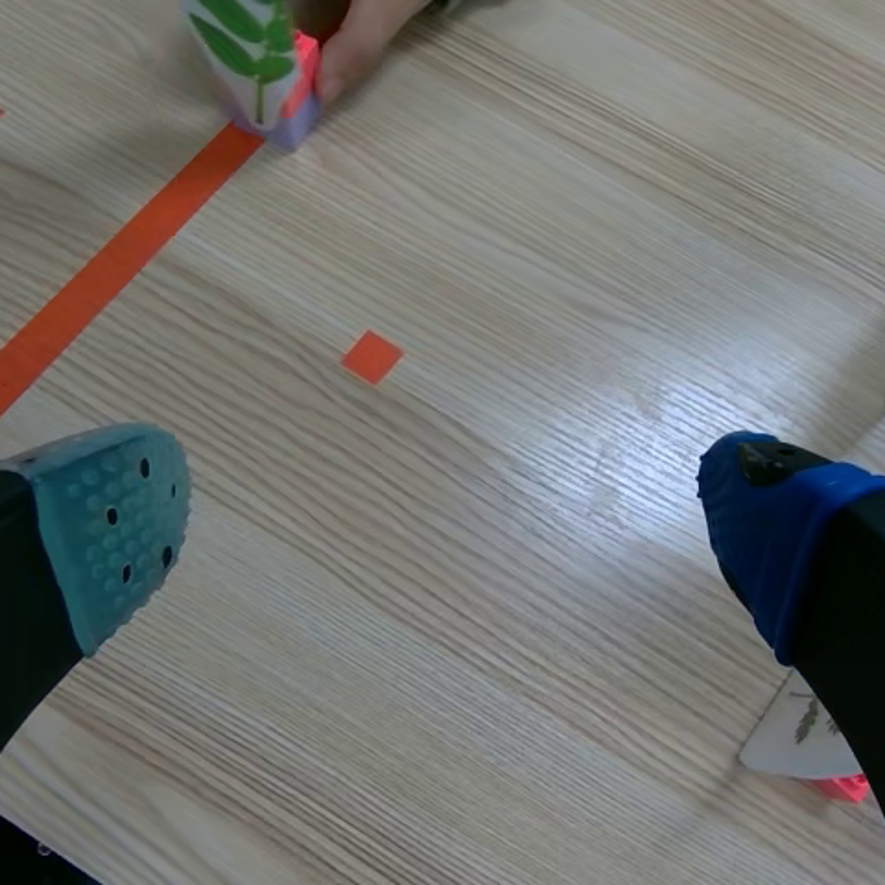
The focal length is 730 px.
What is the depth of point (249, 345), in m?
0.31
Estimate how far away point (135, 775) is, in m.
0.25
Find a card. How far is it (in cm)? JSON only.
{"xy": [247, 43], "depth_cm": 28.8}
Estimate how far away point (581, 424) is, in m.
0.32
